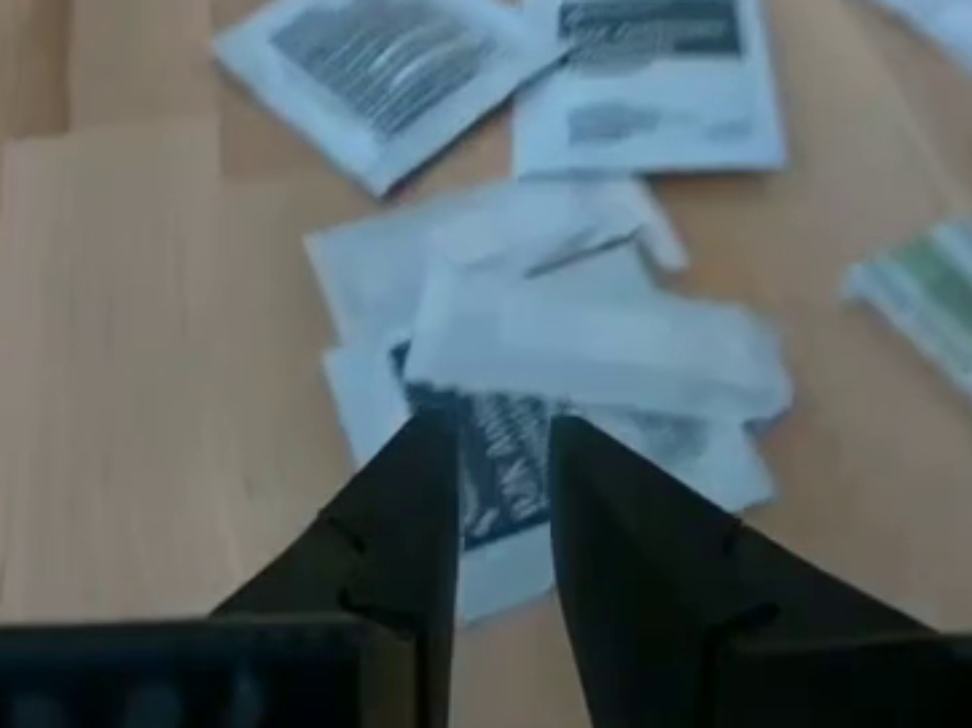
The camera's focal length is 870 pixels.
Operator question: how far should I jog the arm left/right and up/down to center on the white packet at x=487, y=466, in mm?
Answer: 1 millimetre left and 14 millimetres down
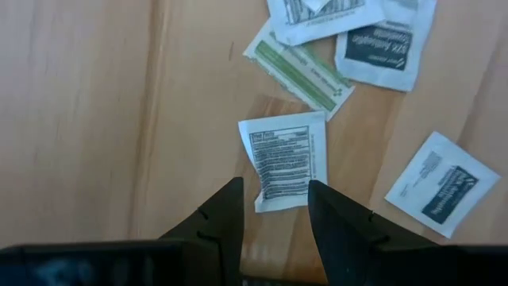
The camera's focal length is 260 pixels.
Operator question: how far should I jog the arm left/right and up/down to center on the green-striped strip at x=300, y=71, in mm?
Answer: 14 millimetres right and 45 millimetres up
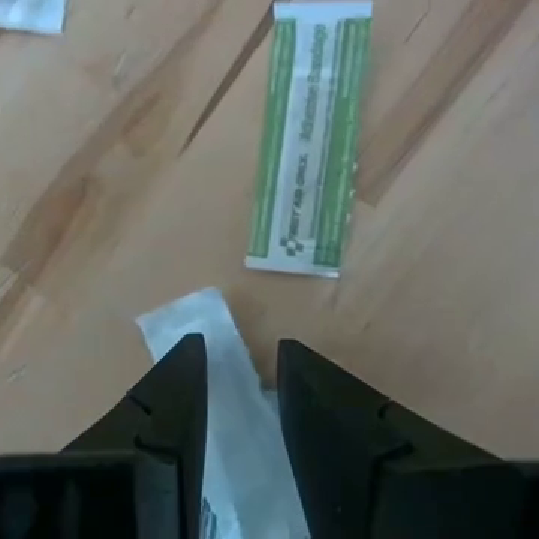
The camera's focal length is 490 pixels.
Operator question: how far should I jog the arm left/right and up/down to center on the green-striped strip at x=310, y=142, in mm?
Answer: 15 millimetres right and 46 millimetres up
